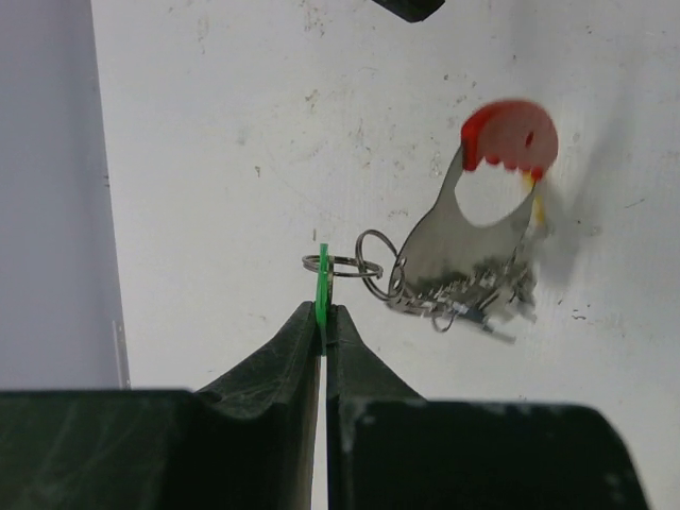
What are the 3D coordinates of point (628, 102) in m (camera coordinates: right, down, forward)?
(0.181, -0.095, 0.285)

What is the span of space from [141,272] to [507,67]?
0.520 m

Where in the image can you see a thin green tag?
(321, 279)

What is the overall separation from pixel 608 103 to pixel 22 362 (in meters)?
0.730

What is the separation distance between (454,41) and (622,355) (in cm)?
25.3

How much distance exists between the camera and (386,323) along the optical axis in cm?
42.1

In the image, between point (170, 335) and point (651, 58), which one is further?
point (170, 335)

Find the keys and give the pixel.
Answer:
[472,301]

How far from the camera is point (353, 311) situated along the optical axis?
1.441 feet

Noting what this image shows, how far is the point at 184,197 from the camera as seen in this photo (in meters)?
0.547

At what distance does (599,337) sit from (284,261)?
0.292 metres

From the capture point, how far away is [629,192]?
0.966ft

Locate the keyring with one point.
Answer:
(447, 251)

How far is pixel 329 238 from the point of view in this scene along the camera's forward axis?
0.438 meters

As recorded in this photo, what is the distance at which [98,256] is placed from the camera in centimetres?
68.4

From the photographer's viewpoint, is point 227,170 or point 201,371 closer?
point 227,170

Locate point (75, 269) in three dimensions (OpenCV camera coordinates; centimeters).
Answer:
(-38.2, 2.1, 66.2)

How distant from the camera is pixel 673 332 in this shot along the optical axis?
296 mm

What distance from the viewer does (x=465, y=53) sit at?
33.5cm

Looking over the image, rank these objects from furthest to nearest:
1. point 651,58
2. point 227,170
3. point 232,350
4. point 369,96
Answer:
point 232,350 → point 227,170 → point 369,96 → point 651,58
